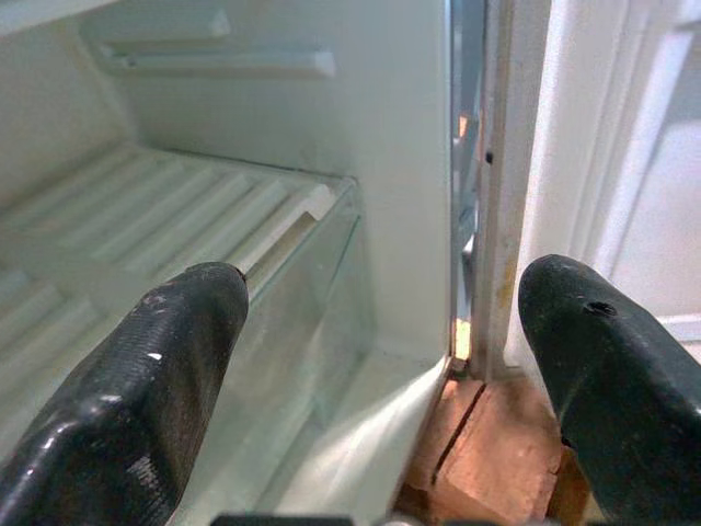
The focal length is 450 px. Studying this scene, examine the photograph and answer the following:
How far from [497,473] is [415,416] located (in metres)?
0.106

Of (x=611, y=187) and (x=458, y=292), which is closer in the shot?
(x=611, y=187)

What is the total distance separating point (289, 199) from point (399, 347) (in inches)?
10.13

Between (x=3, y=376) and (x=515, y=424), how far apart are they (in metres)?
0.464

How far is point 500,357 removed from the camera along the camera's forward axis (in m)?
0.466

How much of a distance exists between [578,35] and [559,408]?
21.6 centimetres

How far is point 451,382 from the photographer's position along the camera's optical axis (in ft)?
1.749

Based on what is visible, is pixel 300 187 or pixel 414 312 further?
pixel 414 312

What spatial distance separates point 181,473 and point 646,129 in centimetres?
26.5

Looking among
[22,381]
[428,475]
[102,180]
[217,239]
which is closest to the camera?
[22,381]

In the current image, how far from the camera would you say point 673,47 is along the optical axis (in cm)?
19.9

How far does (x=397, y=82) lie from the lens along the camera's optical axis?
30.0cm

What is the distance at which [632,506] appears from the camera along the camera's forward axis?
0.066m

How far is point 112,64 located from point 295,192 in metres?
0.229

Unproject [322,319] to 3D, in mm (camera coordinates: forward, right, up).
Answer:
(393, -27, -50)

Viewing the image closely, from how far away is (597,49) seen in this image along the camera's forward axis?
0.733 feet

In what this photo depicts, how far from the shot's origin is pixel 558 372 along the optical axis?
0.279 feet

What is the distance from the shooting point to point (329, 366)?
0.439 meters

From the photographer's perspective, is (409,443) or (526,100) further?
(409,443)

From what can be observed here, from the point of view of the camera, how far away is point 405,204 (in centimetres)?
37.1

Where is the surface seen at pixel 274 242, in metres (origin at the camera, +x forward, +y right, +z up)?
(0.299, -0.053, 0.013)

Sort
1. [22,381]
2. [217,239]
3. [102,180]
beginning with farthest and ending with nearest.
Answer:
[102,180], [217,239], [22,381]

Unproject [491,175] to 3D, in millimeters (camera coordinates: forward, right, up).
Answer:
(324, 101, 63)
